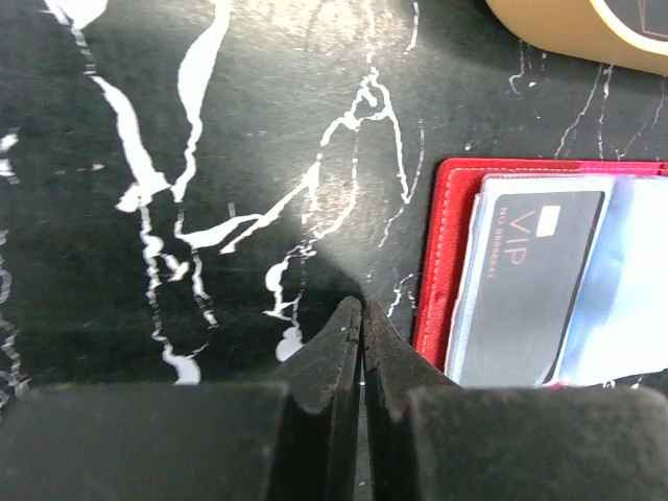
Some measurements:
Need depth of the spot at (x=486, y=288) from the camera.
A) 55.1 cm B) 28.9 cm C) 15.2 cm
C)
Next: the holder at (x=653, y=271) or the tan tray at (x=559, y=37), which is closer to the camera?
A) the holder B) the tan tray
B)
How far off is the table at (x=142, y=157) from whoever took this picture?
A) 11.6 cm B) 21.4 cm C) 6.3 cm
A)
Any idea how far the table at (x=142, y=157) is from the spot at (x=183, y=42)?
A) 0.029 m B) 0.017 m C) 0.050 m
A)
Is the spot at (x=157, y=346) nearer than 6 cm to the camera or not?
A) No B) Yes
A)
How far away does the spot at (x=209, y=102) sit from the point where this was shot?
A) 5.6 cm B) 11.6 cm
B)
